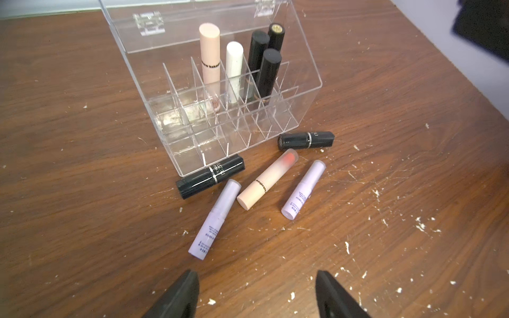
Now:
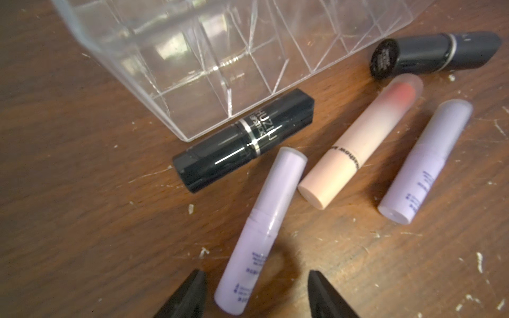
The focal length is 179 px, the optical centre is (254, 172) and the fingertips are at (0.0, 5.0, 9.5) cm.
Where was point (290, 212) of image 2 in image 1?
[233, 212]
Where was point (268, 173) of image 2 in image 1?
[221, 191]
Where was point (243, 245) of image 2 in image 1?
[205, 224]
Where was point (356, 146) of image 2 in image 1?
[264, 180]
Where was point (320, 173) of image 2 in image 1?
[246, 191]
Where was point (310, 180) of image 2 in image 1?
[242, 195]
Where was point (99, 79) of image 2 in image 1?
[144, 148]
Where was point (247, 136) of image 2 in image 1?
[211, 173]
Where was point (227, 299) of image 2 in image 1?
[195, 249]
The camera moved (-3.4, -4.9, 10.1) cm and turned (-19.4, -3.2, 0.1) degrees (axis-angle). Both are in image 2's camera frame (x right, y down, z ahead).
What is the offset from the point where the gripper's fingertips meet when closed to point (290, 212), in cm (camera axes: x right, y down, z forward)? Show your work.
Same point in image 1: (233, 212)
Lens distortion: small
Without the rotation = (233, 212) rotated by (19.4, 3.2, -0.1) degrees = (243, 151)
Shift in y = 151 - 212 = -61 px
Pixels from centre = 151 - 172 = -21 px
Depth = (focal length * move down - pixels from centre * move ahead) / shift = (179 * (-4.9) - (-21) * 10.1) / (-61) = (-877.1 - (-212.1)) / (-61) = -665 / (-61) = 10.9 cm
Right of the camera = (x - centre x) * depth / focal length = (290 - 254) * 10.9 / 179 = 2.2 cm
Down from the camera = (y - centre y) * depth / focal length = (212 - 172) * 10.9 / 179 = 2.4 cm
From the fingertips = (right, down, depth) - fingertips = (2.2, 2.4, 10.9) - (0.0, 5.0, 9.5) = (2.2, -2.6, 1.4) cm
Between the fingers? no
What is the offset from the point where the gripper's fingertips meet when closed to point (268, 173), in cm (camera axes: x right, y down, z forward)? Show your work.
Same point in image 1: (221, 191)
Lens distortion: small
Without the rotation = (221, 191) rotated by (19.4, 3.2, -0.1) degrees = (231, 130)
Shift in y = 130 - 173 = -43 px
Pixels from centre = 130 - 172 = -42 px
Depth = (focal length * move down - pixels from centre * move ahead) / shift = (179 * (-4.9) - (-42) * 10.1) / (-43) = (-877.1 - (-424.2)) / (-43) = -452.9 / (-43) = 10.5 cm
Right of the camera = (x - centre x) * depth / focal length = (268 - 254) * 10.5 / 179 = 0.8 cm
Down from the camera = (y - centre y) * depth / focal length = (173 - 172) * 10.5 / 179 = 0.1 cm
From the fingertips = (right, down, depth) - fingertips = (0.8, 0.1, 10.5) - (0.0, 5.0, 9.5) = (0.8, -4.9, 1.0) cm
Between the fingers? no
